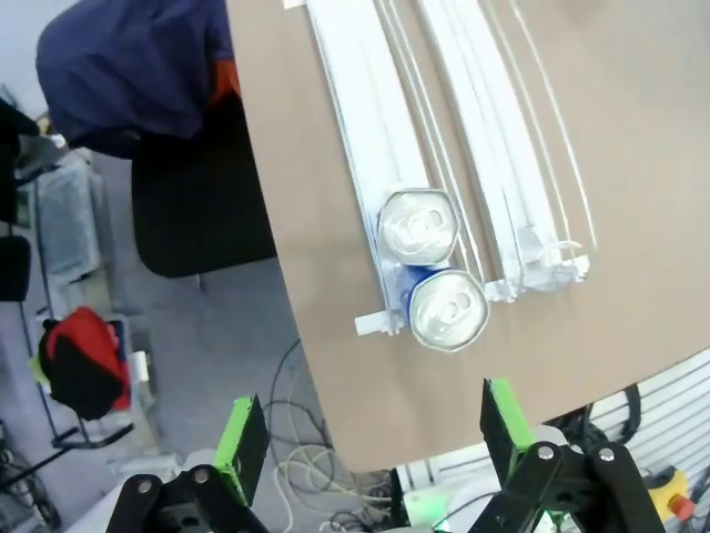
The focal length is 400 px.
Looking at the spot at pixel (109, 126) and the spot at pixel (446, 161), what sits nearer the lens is the spot at pixel (446, 161).
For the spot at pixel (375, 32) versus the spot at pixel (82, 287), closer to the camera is the spot at pixel (375, 32).
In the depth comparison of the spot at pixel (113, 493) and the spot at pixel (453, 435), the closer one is the spot at pixel (453, 435).
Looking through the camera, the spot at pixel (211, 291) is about 134.0 cm away.
